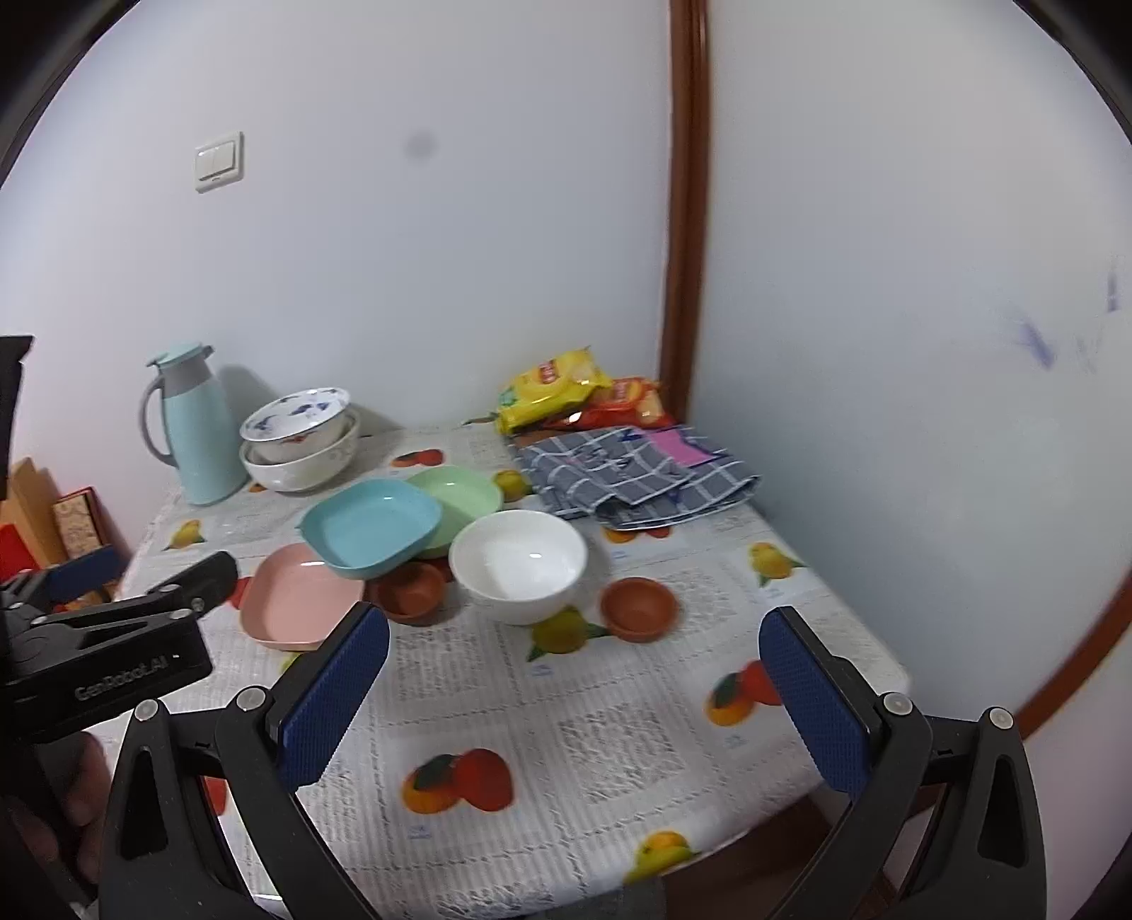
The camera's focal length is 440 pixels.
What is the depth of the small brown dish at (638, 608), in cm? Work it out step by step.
Physical span ≈ 7.0 cm
Opposite edges: (601, 609), (677, 609)
Span in the image = 677 - 601 = 76 px
Distance from the camera = focal length * physical span / span in the image = 440 * 7.0 / 76 = 40.5 cm
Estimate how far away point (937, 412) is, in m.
0.355
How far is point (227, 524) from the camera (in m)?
0.466
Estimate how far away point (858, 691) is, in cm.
6.9
